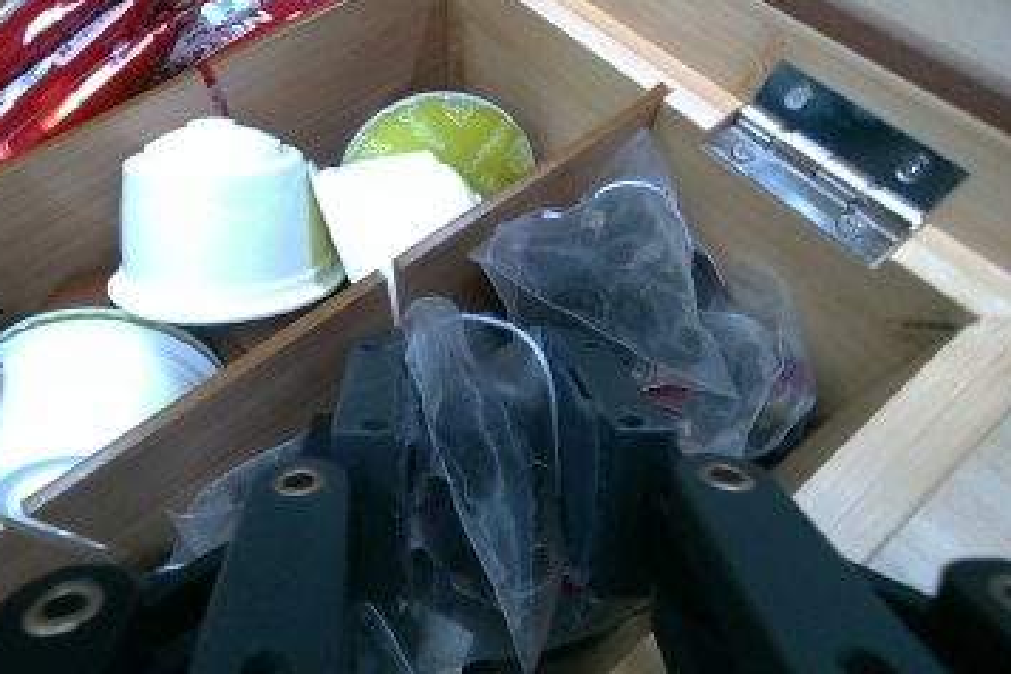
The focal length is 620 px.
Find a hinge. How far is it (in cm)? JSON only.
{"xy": [862, 179], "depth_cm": 11.3}
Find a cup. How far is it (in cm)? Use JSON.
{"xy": [227, 250], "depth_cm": 12.2}
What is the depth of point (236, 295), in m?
0.122
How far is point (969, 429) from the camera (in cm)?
9.0
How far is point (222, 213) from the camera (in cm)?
12.1
